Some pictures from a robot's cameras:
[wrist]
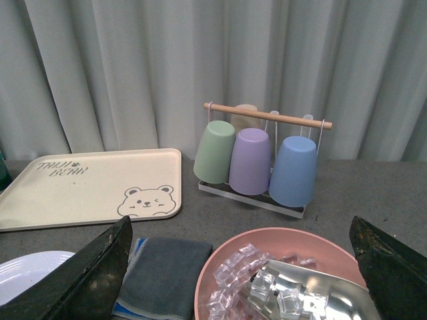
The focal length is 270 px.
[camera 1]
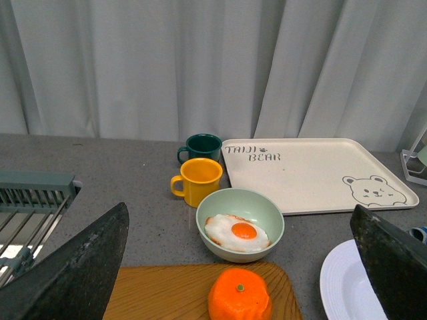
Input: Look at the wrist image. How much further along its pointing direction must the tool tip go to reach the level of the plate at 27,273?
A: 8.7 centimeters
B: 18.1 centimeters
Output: B
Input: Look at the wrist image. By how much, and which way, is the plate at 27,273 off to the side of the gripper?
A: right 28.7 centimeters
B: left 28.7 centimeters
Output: B
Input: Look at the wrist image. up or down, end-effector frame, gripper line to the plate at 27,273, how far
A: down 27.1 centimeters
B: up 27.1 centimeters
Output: A
